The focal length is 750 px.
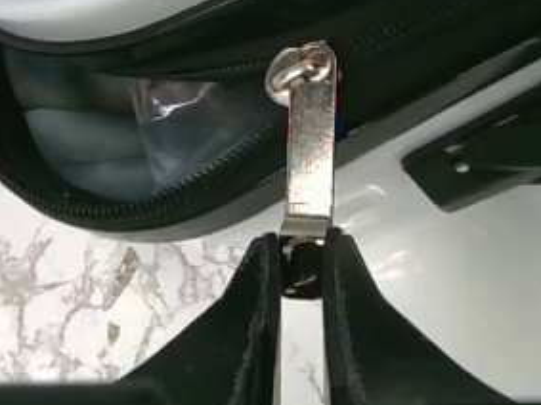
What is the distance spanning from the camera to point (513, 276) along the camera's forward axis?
0.812 ft

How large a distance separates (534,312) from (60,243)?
19.3cm

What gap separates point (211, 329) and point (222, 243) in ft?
0.636

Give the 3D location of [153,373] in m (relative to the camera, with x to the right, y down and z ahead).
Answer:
(-0.013, 0.019, 0.086)

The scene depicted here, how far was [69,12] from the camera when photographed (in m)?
0.153

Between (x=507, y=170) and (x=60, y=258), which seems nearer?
(x=507, y=170)

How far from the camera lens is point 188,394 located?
0.254ft

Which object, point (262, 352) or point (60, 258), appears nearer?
point (262, 352)

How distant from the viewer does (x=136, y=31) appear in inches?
6.28

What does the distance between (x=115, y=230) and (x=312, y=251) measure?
0.183 ft

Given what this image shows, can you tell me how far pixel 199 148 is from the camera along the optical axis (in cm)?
17.2

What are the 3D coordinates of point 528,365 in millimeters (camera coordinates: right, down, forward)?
(84, 53, 240)

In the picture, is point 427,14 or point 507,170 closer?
point 427,14

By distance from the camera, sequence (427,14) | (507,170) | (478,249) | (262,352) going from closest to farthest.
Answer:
(262,352) → (427,14) → (507,170) → (478,249)

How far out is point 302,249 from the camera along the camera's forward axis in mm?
139

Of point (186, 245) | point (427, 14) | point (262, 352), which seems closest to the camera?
point (262, 352)

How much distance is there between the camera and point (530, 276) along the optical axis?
0.245m

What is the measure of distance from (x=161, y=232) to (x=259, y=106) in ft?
0.119

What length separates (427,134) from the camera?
180 mm

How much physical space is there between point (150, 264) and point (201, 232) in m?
0.133

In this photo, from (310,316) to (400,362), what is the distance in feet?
0.621

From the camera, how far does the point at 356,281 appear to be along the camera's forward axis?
116mm

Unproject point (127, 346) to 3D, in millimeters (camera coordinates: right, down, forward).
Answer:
(-56, 56, 300)
